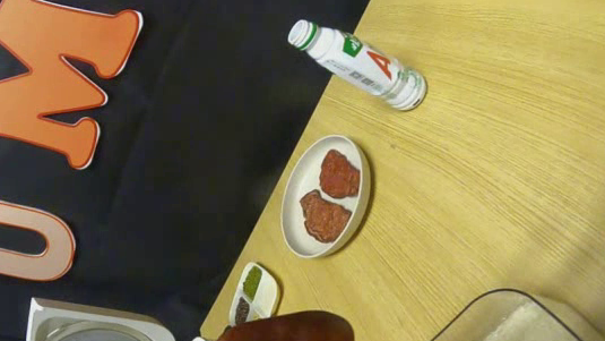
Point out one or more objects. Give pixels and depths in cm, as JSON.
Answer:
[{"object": "wooden table", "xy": [529, 102], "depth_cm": 31.9}]

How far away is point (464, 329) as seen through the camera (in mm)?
298

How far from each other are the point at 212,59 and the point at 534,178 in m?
0.602

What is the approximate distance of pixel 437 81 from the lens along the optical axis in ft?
1.488

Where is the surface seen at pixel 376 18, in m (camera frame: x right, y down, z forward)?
(0.150, -0.328, 0.629)

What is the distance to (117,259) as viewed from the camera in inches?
31.24

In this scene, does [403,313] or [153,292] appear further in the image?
[153,292]

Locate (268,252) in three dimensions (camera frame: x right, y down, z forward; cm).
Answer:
(-6.7, 18.7, 72.0)

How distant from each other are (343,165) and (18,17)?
0.686 m

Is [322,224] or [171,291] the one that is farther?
[171,291]

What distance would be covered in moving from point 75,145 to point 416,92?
641 millimetres

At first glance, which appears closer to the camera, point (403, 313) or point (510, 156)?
point (510, 156)

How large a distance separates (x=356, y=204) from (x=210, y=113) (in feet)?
1.307

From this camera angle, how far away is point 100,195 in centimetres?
70.9

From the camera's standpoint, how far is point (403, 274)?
404 millimetres

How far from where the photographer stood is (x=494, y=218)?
32.4 centimetres

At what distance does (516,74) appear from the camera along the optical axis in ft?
1.116

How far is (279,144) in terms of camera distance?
2.650 ft
